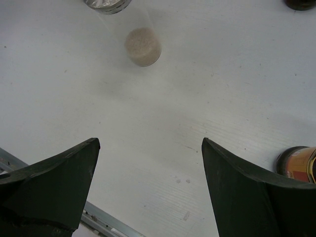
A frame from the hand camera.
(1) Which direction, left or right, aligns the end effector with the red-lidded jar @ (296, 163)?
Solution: Right.
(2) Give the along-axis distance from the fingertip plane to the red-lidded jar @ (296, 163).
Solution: 1.8 centimeters.
